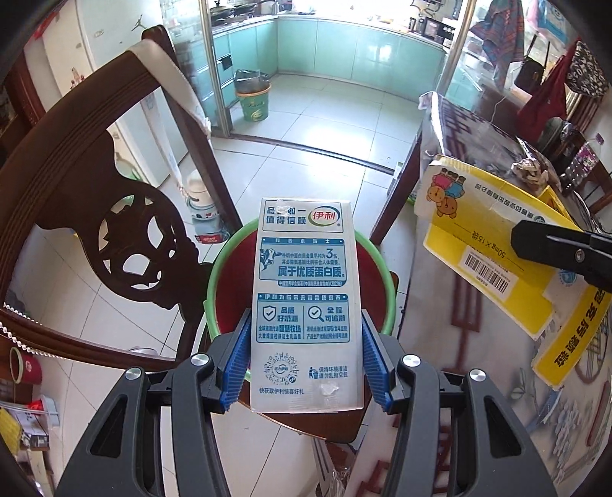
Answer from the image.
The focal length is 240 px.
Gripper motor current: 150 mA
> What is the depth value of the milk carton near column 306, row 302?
About 104mm
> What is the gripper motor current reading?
The gripper motor current is 150 mA.
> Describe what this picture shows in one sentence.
A gripper holds a white and blue carton above a green-rimmed container, with a dark chair on the left, a table on the right and more of the home behind.
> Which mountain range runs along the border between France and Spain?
The Pyrenees
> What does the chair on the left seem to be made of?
Dark carved wood
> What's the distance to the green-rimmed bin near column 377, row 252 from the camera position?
About 312mm
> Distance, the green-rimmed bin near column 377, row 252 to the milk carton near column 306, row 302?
About 230mm
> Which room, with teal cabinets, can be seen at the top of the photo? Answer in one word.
Kitchen
